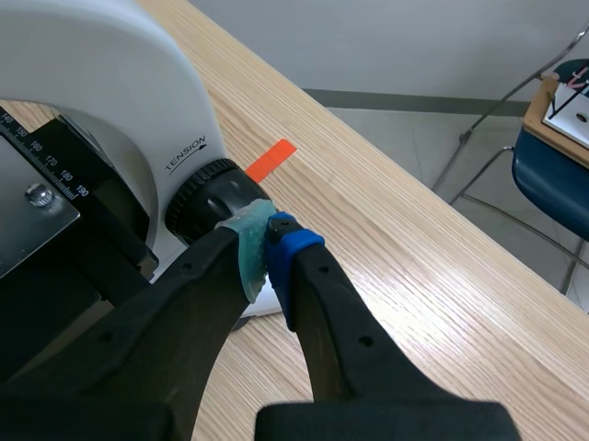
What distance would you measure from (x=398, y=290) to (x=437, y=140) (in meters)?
1.152

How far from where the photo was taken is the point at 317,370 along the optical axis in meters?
0.080

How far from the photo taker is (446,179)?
1.288m

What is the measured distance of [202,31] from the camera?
43.0cm

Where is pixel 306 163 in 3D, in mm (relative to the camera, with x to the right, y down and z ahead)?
(7, -58, 382)

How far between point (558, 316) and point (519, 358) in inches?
2.53

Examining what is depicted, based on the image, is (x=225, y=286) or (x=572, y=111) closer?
(x=225, y=286)

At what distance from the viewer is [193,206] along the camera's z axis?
0.577ft

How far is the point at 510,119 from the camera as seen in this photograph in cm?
142.6

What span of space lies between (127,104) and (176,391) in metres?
0.100

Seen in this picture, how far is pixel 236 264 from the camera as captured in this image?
4.08 inches

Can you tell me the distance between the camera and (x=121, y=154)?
0.151 metres

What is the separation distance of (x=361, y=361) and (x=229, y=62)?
42.2 cm

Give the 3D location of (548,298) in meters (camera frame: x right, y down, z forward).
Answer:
(0.248, 0.080, 0.354)

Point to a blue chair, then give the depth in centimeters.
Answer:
(553, 174), 82.6 centimeters

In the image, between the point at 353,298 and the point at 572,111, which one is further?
the point at 572,111

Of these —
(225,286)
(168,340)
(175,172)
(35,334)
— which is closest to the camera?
(168,340)

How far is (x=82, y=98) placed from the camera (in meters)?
0.115
